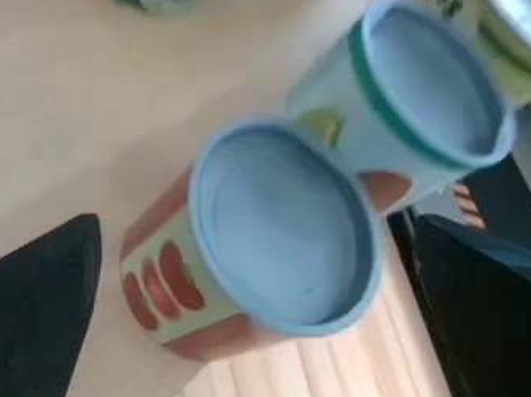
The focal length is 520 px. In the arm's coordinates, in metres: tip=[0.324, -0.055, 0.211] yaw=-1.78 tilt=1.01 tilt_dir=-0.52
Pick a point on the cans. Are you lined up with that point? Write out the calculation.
Cans: at (267, 245)
Where the gripper would land if lowered straight down: (201, 277)
Gap right in the picture ~ 0.020 m
Gap up in the picture ~ 0.011 m
Picture right, in the arm's axes = (cos(yaw), sin(yaw)) = (cos(-1.78), sin(-1.78)) = (-0.208, -0.978)
Picture up, in the arm's axes = (-sin(yaw), cos(yaw)) = (0.978, -0.208)
Move = gap right * picture right + gap up * picture up = 0.020 * (-0.208, -0.978) + 0.011 * (0.978, -0.208) = (0.007, -0.022) m
New position = tip + move = (0.324, -0.055) + (0.007, -0.022) = (0.331, -0.077) m
Distance to move = sqrt(0.007**2 + (-0.022)**2) = 0.023 m
Lined up (within 0.02 m)? 0.023 >= 0.02, so no
